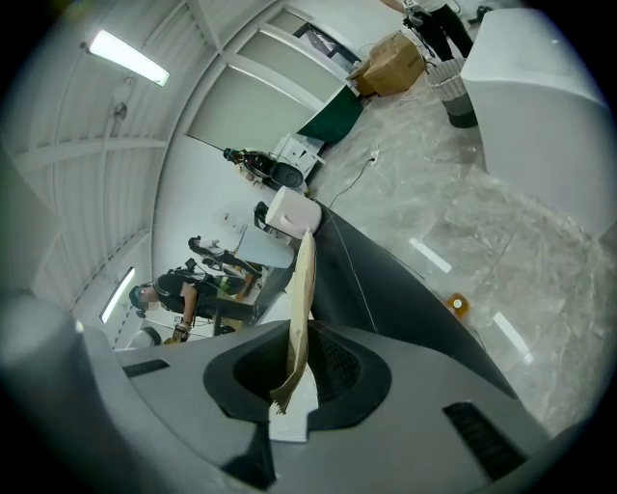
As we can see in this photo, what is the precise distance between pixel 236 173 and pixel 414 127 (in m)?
2.836

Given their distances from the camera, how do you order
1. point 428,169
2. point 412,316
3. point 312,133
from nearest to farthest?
point 412,316, point 428,169, point 312,133

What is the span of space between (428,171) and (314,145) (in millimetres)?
2335

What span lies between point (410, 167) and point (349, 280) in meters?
1.278

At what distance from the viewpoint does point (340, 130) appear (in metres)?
2.027

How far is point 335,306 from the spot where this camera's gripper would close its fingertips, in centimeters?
9.8

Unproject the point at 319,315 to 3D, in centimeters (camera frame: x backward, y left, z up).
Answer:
(-20.4, -1.8, -10.1)

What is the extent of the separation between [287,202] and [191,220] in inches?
134.25

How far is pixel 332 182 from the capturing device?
1907 mm

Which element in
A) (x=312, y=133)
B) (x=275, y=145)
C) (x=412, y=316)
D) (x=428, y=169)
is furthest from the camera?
(x=275, y=145)

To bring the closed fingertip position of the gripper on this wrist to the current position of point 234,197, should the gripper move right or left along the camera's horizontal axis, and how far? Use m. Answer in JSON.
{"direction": "left", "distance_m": 1.442}

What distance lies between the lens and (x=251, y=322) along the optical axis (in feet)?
1.390

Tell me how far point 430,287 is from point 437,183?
0.673m

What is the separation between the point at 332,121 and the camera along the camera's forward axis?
1884 millimetres

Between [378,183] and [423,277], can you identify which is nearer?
[423,277]

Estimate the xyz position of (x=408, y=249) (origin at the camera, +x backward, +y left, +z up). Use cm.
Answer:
(-81.5, -63.7, -1.6)

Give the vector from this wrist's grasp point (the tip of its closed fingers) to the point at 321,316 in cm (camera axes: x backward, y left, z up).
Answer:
(-9.2, -2.8, -4.8)

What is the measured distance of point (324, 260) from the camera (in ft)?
0.795

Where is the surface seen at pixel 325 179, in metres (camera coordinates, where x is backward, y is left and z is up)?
(-2.115, -0.277, 1.028)

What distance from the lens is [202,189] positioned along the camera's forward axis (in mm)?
2415

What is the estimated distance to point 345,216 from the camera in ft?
4.745

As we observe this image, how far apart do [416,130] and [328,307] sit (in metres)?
1.677

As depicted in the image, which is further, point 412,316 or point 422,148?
point 422,148

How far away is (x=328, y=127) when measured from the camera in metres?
1.964

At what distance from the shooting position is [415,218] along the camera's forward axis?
822 millimetres

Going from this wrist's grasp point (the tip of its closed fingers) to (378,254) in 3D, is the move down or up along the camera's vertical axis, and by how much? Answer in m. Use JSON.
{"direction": "up", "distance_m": 0.044}
